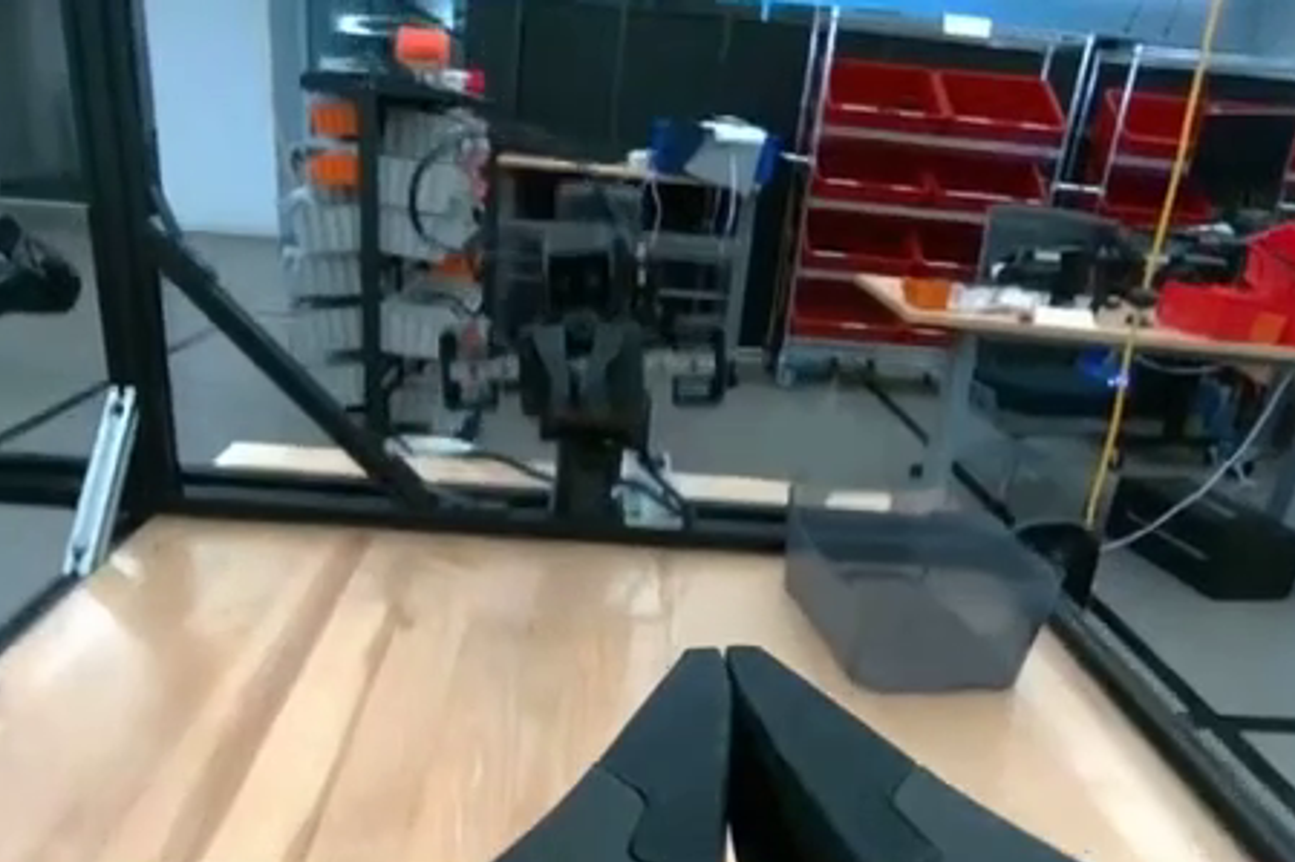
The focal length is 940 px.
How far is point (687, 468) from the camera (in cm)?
317.8
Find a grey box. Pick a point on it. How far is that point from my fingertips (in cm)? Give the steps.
Where the fingertips would meet: at (716, 682), depth ≈ 10.9 cm
Grey box: at (921, 612), depth ≈ 58.4 cm
Ahead = object depth − fingertip depth = 58.4 − 10.9 = 47.5 cm
Right of the fingertips ≈ 17.4 cm
Down from the fingertips ≈ 3.8 cm
Distance = √(ahead² + right² + down²) = √(47.5² + 17.4² + 3.8²) = 50.7 cm
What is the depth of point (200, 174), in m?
4.64
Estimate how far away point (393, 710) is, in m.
0.54
